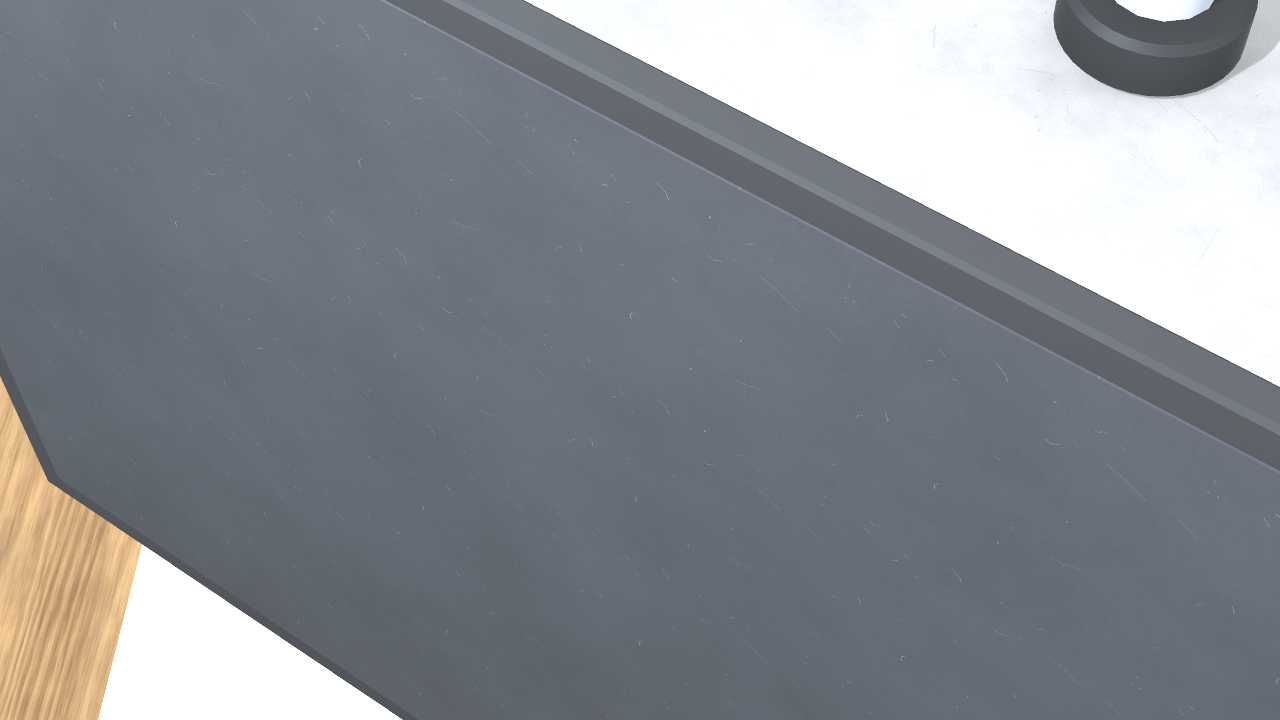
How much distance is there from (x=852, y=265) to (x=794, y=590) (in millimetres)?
115

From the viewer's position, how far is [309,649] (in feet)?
2.239

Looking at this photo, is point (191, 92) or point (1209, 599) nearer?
point (1209, 599)

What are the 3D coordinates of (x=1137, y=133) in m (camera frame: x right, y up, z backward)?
(0.236, 0.107, -1.001)

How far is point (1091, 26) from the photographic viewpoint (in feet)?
3.273

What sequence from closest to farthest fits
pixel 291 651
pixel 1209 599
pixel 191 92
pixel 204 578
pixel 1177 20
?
pixel 1209 599, pixel 191 92, pixel 204 578, pixel 291 651, pixel 1177 20

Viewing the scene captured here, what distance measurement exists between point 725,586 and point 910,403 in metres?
0.108

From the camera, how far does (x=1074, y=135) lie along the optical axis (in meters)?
1.001

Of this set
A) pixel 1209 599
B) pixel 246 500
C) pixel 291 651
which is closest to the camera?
pixel 1209 599

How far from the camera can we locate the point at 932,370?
355mm

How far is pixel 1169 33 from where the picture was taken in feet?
3.250

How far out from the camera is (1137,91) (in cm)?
100.9

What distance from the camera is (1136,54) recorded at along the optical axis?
990mm

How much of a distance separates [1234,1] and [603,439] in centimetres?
65.3

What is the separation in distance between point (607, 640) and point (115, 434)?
200 mm

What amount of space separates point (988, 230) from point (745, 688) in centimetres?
51.2

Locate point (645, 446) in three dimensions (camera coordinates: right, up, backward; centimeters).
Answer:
(0.1, -1.8, -43.8)

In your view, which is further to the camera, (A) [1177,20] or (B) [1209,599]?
(A) [1177,20]

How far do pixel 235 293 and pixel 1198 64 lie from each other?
615 mm

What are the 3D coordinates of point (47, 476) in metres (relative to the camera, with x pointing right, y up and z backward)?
(-0.203, -0.040, -0.725)

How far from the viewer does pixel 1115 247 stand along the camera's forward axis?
0.962 metres

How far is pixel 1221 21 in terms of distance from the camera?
3.263ft
